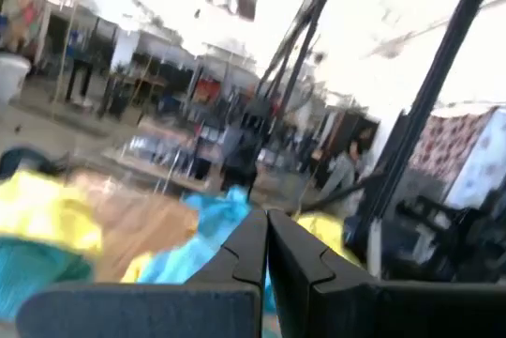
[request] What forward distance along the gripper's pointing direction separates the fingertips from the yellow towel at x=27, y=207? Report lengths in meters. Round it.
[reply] About 0.18m.
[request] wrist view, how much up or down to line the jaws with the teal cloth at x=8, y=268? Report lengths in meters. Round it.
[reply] Down by 0.13m.
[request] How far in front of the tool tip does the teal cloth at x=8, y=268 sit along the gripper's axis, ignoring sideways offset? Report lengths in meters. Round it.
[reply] About 0.14m.
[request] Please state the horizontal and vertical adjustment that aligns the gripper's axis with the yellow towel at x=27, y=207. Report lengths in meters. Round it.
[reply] Left by 0.23m, then down by 0.09m.
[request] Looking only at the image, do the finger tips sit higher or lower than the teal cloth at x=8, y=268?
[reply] Higher.
